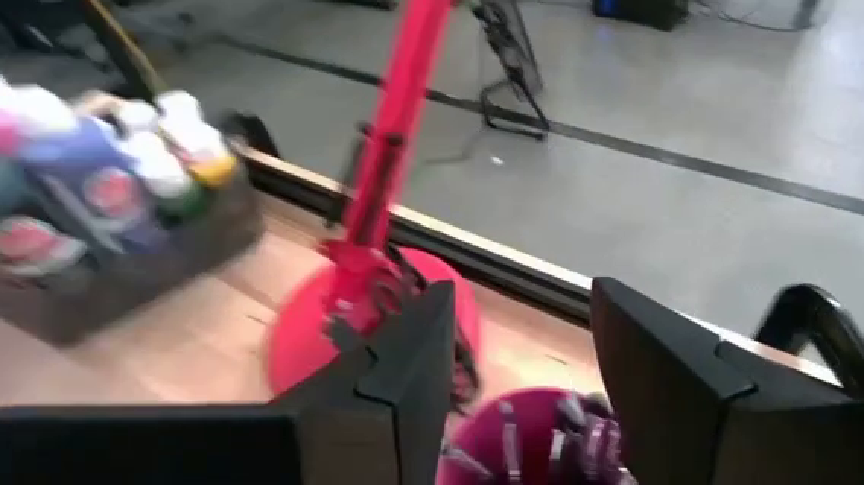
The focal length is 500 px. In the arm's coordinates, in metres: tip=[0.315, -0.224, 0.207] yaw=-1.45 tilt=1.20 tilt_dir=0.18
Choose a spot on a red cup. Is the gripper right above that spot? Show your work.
Red cup: pixel (530, 432)
Where the gripper would land: (553, 476)
Error right in the picture ≈ -0.007 m
Error up in the picture ≈ 0.015 m
Picture right, in the arm's axes = (cos(yaw), sin(yaw)) = (cos(-1.45), sin(-1.45)) = (0.121, -0.993)
Picture up, in the arm's axes = (-sin(yaw), cos(yaw)) = (0.993, 0.121)
Move = error right × picture right + error up × picture up = -0.007 × (0.121, -0.993) + 0.015 × (0.993, 0.121) = (0.014, 0.009) m
Target = tip + move = (0.315, -0.224) + (0.014, 0.009) = (0.329, -0.215) m
Distance to move = √(0.014² + 0.009²) = 0.017 m
Lined up (within 0.02 m)? 0.017 < 0.02, so yes
